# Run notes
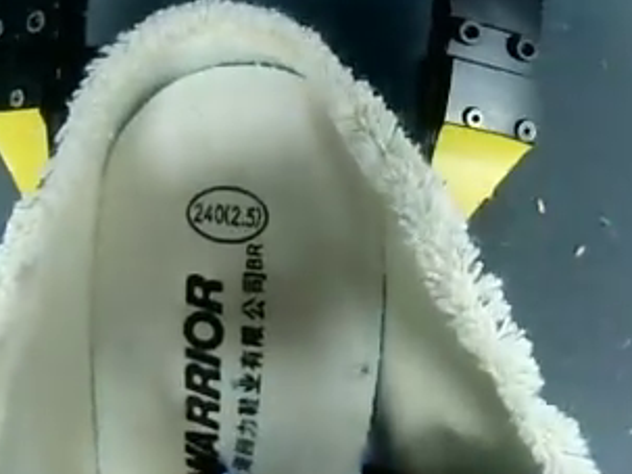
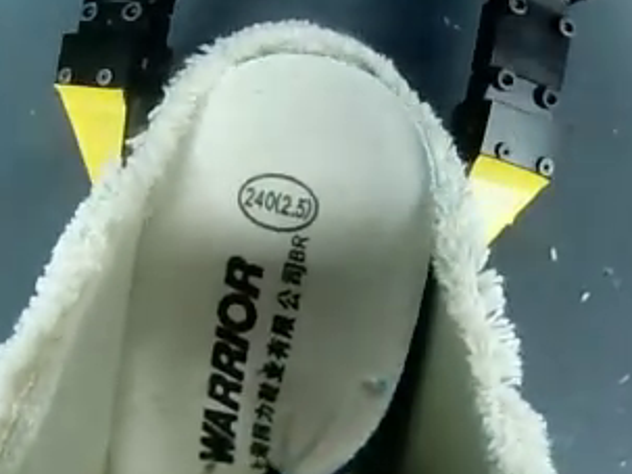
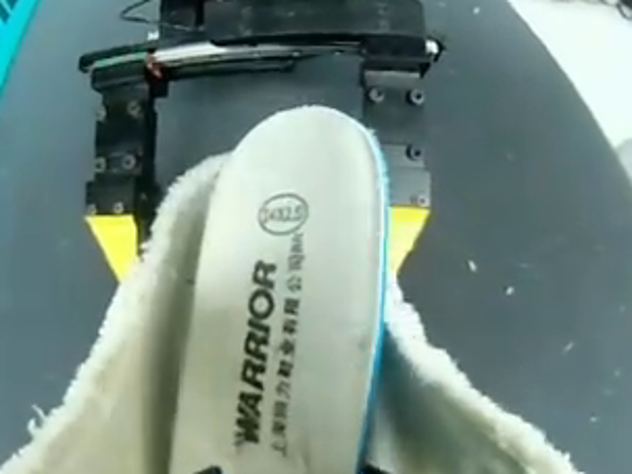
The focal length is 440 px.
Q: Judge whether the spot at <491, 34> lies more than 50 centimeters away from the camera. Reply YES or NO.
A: NO.
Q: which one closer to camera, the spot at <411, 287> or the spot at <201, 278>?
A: spot at <201, 278>
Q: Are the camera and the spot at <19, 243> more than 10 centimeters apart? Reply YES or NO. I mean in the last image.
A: YES.
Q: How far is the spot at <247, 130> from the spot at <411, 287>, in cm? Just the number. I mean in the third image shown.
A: 10.7
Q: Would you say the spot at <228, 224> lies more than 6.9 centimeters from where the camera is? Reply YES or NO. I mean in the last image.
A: YES.
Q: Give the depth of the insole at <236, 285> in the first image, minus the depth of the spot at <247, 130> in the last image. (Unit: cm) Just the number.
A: -11.7
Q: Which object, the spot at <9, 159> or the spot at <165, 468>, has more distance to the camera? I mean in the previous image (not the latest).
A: spot at <9, 159>
